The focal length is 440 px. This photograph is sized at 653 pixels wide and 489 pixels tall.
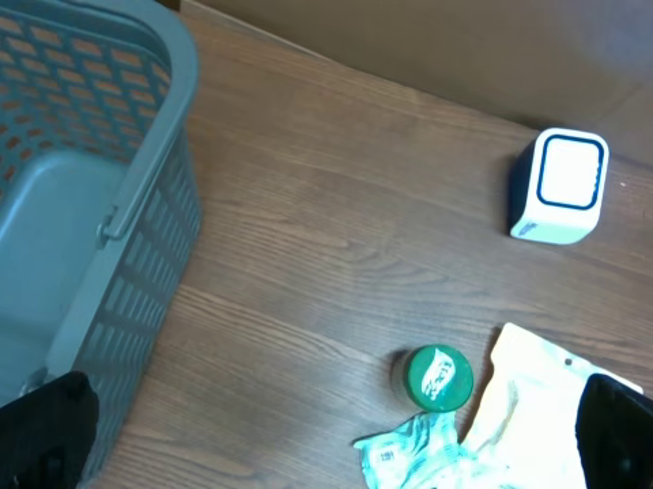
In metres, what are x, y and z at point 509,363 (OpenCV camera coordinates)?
(0.211, 0.137, 0.509)

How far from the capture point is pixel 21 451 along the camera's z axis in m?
0.071

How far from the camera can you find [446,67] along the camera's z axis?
598mm

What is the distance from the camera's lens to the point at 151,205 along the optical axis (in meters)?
0.332

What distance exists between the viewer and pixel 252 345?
0.516 meters

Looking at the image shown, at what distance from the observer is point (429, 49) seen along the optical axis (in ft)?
1.909

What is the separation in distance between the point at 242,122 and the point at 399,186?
9.07 inches

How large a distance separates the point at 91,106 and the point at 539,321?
0.559 m

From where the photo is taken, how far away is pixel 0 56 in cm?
39.9

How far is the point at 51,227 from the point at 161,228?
0.794 ft

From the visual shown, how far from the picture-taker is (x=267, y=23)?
648 mm

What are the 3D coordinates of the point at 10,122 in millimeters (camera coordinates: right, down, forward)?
(-347, -134, 476)

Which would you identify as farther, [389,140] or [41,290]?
[389,140]

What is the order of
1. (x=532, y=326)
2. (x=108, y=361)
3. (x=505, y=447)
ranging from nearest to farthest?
(x=108, y=361), (x=505, y=447), (x=532, y=326)

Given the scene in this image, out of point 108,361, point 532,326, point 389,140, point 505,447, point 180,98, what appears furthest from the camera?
point 389,140

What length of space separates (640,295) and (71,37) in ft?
2.230

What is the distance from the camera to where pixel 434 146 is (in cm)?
61.3

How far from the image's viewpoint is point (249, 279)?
0.539m

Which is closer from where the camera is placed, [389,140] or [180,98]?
[180,98]

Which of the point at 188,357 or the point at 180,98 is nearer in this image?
the point at 180,98

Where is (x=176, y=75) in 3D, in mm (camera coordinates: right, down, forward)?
(-101, -113, 294)

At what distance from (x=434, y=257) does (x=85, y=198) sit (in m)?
0.440

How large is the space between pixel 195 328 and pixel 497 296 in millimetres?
370
